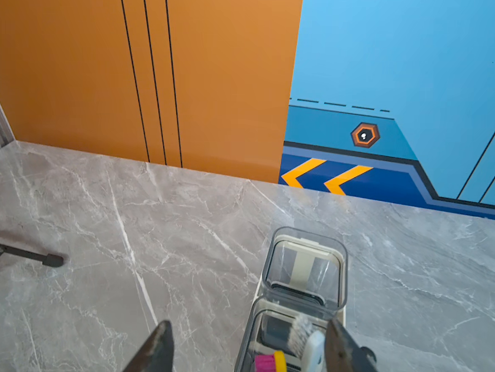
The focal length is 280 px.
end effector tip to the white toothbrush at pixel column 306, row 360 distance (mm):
58
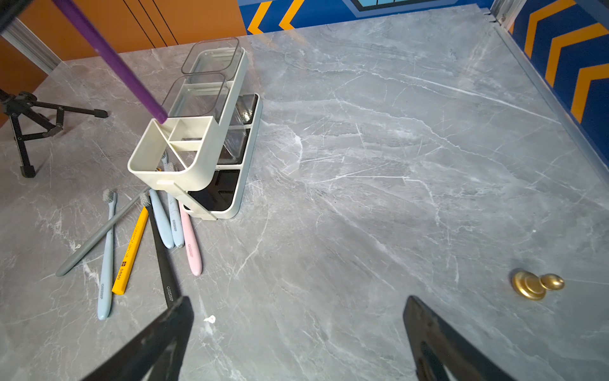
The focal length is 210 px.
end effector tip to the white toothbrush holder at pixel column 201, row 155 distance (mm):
183
